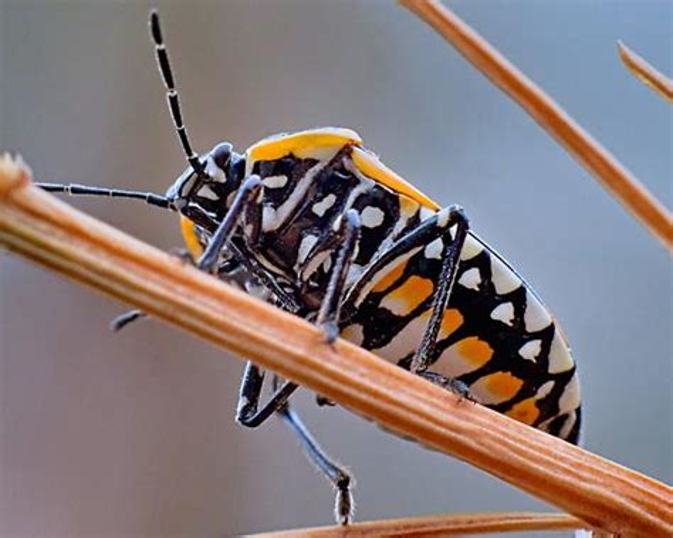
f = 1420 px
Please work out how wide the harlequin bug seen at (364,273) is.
My estimate is 0.006 m.
